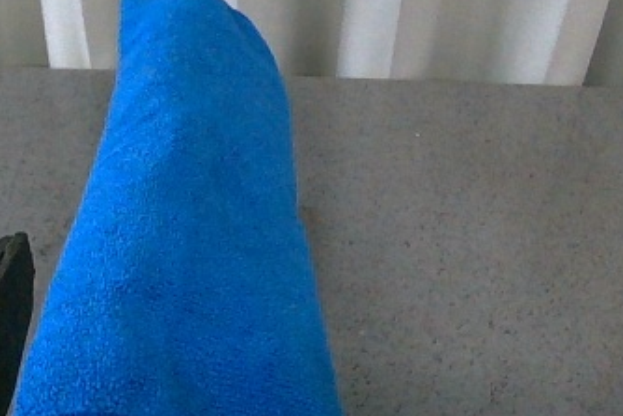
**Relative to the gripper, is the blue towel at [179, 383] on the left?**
yes

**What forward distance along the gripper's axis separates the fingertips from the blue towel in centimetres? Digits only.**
8

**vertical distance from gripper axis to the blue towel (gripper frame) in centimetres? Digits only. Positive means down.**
+12

